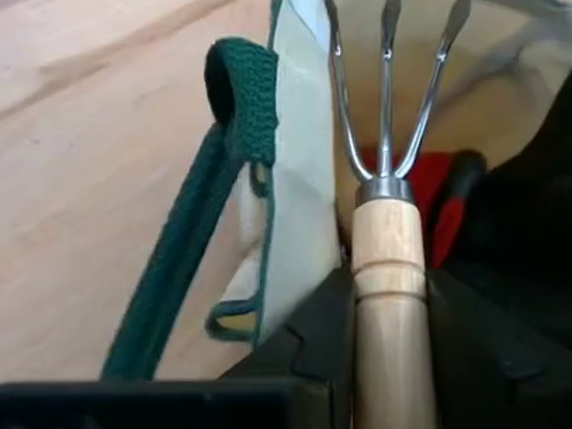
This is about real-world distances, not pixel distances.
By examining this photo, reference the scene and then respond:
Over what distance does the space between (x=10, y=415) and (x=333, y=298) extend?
57mm

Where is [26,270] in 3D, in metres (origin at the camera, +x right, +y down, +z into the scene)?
(-0.104, 0.023, 0.196)

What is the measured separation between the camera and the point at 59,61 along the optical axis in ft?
0.75

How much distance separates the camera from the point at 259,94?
0.09 metres

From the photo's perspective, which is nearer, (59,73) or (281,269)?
(281,269)

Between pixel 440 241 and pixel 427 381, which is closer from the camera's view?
pixel 427 381

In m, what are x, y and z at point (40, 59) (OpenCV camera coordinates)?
(-0.114, -0.073, 0.226)

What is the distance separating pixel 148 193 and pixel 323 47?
0.420ft

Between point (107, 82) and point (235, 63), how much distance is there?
162mm

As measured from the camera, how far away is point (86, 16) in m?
0.24

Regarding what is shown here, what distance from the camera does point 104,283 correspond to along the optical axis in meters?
0.20

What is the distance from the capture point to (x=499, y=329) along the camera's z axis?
0.07m

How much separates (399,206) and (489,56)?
0.304ft

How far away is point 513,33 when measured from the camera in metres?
0.15

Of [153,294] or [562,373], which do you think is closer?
[562,373]

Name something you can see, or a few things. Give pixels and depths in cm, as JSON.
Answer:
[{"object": "wooden-handled fork", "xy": [387, 221], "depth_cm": 10.2}]

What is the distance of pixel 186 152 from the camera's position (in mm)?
231

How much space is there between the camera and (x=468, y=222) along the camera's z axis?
0.509ft
